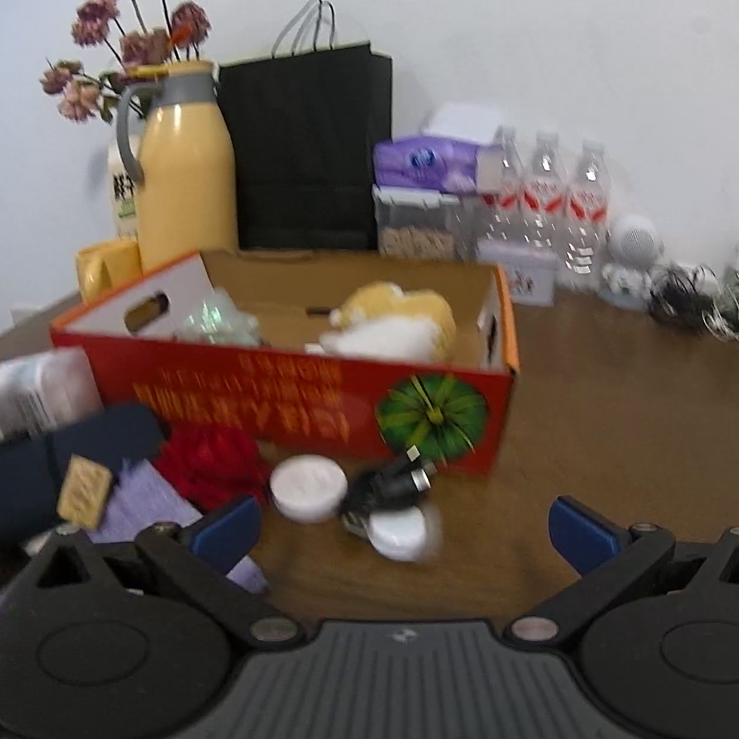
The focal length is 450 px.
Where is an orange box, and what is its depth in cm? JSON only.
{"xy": [291, 397], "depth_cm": 24.2}
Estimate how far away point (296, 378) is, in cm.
23.4
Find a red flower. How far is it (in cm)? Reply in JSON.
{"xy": [211, 465], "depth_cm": 20.2}
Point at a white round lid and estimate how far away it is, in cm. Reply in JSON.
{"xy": [307, 486], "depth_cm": 22.8}
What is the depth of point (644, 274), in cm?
56.5
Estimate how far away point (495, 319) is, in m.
0.343
